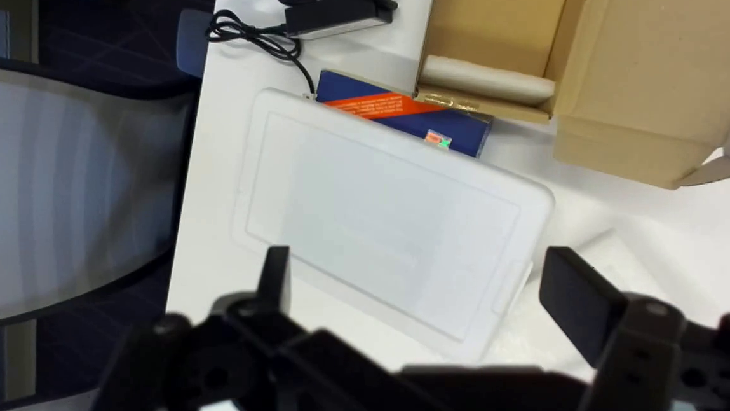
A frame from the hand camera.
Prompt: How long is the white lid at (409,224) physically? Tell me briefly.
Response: 12.9 in, roughly.

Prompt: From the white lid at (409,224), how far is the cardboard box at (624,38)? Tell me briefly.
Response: My estimate is 9.3 in.

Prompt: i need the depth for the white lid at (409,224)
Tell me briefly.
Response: Somewhere near 18.7 in.

